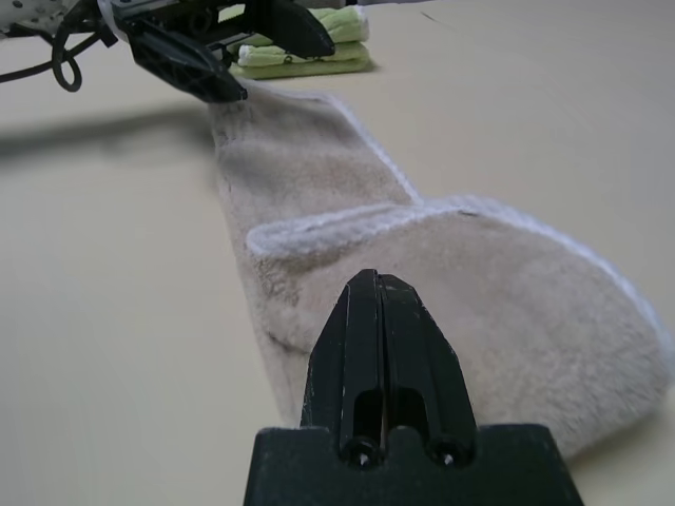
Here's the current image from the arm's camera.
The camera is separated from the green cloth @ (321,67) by 45 centimetres.
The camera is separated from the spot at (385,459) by 6 centimetres.
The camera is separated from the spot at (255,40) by 43 centimetres.
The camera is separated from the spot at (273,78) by 45 centimetres.
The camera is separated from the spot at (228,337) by 19 centimetres.
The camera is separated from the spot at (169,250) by 23 centimetres.
